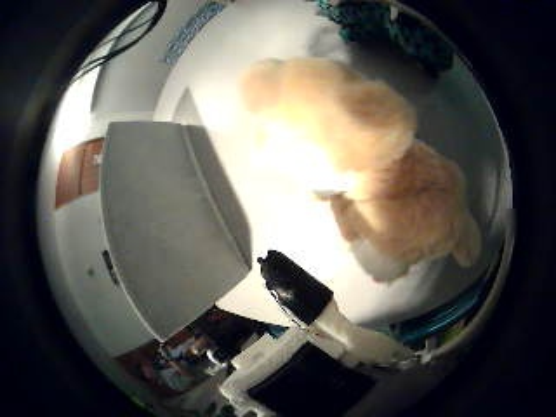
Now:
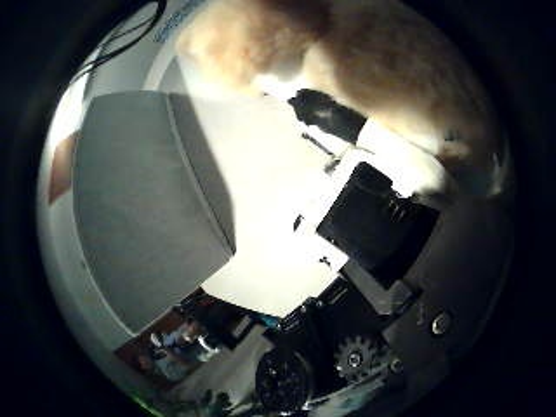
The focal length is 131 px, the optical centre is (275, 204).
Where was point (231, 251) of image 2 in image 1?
[248, 268]
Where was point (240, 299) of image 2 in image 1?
[254, 313]
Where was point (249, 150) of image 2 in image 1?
[263, 187]
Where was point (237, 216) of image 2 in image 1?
[253, 239]
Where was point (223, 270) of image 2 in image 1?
[239, 285]
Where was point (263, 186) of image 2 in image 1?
[276, 216]
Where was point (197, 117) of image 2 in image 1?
[215, 153]
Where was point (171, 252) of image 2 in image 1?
[198, 270]
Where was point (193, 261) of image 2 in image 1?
[217, 277]
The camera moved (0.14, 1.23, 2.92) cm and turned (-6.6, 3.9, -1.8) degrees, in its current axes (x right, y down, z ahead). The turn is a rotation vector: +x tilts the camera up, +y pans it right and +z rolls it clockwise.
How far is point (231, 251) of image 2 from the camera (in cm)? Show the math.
Match in image 1: (248, 268)
Lens distortion: small
Without the rotation = (248, 268) rotated by (6.6, -3.9, 1.8) degrees = (238, 250)
Parallax in x = 238 - 231 = 7 px, too small to triangulate
Depth by eye: about 17.0 cm
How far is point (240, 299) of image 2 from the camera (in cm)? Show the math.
Match in image 1: (254, 313)
Lens distortion: too large to triangulate
Depth by eye: about 24.0 cm
